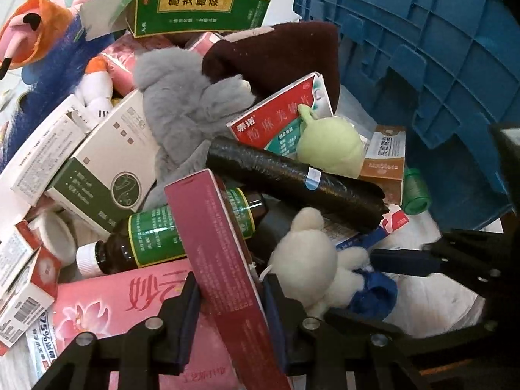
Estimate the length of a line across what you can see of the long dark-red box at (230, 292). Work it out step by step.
Real size ≈ 2.5 cm
Endpoints: (205, 301), (255, 284)
Size in the image = √((255 - 205)² + (301 - 284)²) = 53 px
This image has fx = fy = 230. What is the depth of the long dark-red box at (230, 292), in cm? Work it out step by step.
Depth = focal length × real size / size in the image = 230 × 2.5 / 53 = 10.8 cm
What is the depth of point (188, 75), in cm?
17.3
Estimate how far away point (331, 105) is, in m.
0.21
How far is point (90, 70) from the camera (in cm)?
17.3
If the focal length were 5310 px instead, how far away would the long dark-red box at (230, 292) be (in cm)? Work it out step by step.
Depth = focal length × real size / size in the image = 5310 × 2.5 / 53 = 250.5 cm
